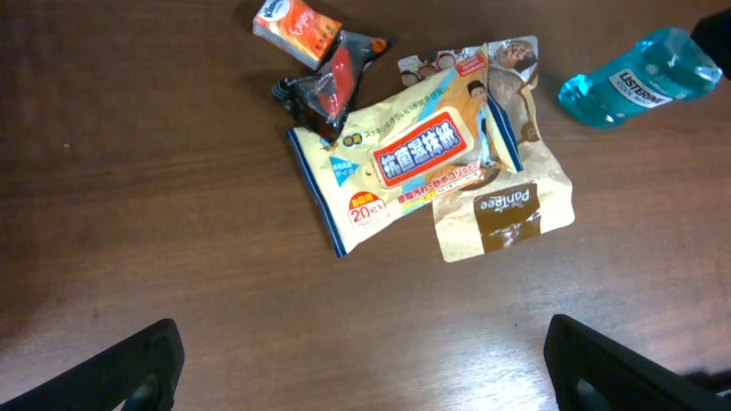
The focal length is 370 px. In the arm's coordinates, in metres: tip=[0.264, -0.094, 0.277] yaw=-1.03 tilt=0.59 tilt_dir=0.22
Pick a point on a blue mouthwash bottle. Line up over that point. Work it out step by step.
Blue mouthwash bottle: at (674, 66)
Where the gripper would land: (306, 266)
Error right in the picture ≈ 0.316 m
Error up in the picture ≈ 0.184 m
Picture right, in the arm's axes = (cos(yaw), sin(yaw)) = (cos(-1.03), sin(-1.03)) = (0.515, -0.857)
Picture up, in the arm's axes = (-sin(yaw), cos(yaw)) = (0.857, 0.515)
Move = error right × picture right + error up × picture up = 0.316 × (0.515, -0.857) + 0.184 × (0.857, 0.515) = (0.320, -0.176) m
Goal = tip + move = (0.264, -0.094) + (0.320, -0.176) = (0.584, -0.270) m
Length of the move = √(0.320² + (-0.176)²) = 0.365 m
Lined up to begin with (within 0.02 m)? 0.365 ≥ 0.02, so no
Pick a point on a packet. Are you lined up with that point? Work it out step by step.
Packet: at (295, 27)
Where the gripper would land: (306, 266)
Error right in the picture ≈ -0.018 m
Error up in the picture ≈ 0.232 m
Picture right, in the arm's axes = (cos(yaw), sin(yaw)) = (cos(-1.03), sin(-1.03)) = (0.515, -0.857)
Picture up, in the arm's axes = (-sin(yaw), cos(yaw)) = (0.857, 0.515)
Move = error right × picture right + error up × picture up = -0.018 × (0.515, -0.857) + 0.232 × (0.857, 0.515) = (0.190, 0.135) m
Goal = tip + move = (0.264, -0.094) + (0.190, 0.135) = (0.454, 0.041) m
Length of the move = √(0.190² + 0.135²) = 0.233 m
Lined up (within 0.02 m)? 0.233 ≥ 0.02, so no
